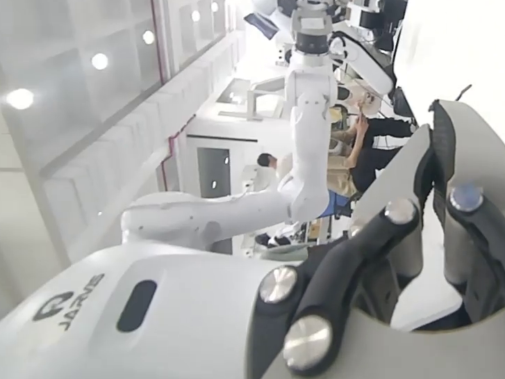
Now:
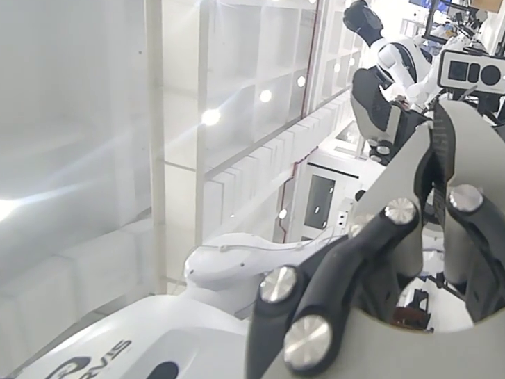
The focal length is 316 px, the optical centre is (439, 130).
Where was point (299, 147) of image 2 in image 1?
[169, 118]
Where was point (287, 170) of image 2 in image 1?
[161, 147]
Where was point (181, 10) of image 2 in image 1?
out of view
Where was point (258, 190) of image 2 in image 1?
[127, 174]
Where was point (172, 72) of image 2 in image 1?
out of view
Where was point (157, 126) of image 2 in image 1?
out of view
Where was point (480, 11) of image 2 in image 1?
out of view
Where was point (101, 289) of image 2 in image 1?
out of view
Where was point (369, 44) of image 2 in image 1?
out of view
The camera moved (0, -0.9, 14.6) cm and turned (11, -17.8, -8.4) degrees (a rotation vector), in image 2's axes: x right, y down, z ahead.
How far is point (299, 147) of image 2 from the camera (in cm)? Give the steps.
Same point in image 1: (169, 118)
Lens distortion: too large to triangulate
Estimated depth ≈ 521.3 cm
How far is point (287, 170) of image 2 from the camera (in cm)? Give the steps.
Same point in image 1: (161, 147)
Lens distortion: too large to triangulate
Estimated depth ≈ 514.9 cm
